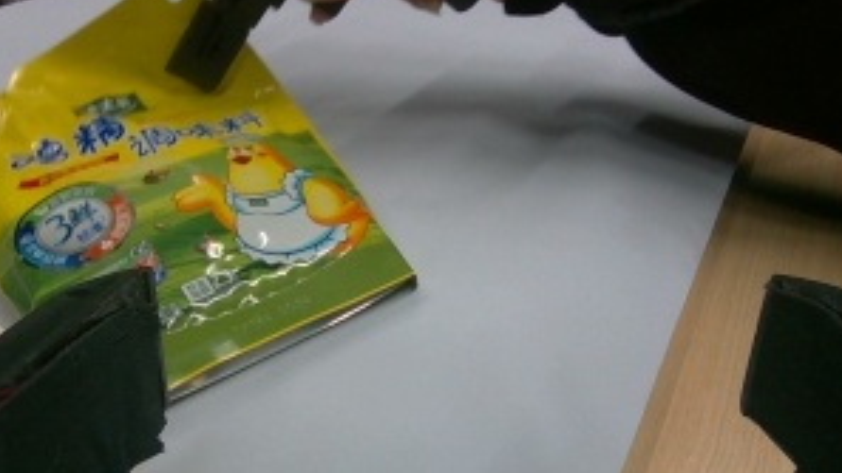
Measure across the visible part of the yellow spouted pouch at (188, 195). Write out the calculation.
Real size ≈ 14.5 cm
Edges: (22, 311), (302, 117)
Size in the image = √((302 - 22)² + (311 - 117)²) = 341 px
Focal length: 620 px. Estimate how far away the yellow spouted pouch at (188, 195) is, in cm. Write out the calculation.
Depth = focal length · real size / size in the image = 620 · 14.5 / 341 = 26.4 cm
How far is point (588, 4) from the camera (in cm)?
27.6
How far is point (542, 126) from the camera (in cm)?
35.7
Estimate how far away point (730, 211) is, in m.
0.34
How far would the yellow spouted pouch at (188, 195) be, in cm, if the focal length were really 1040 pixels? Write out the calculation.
Depth = focal length · real size / size in the image = 1040 · 14.5 / 341 = 44.2 cm
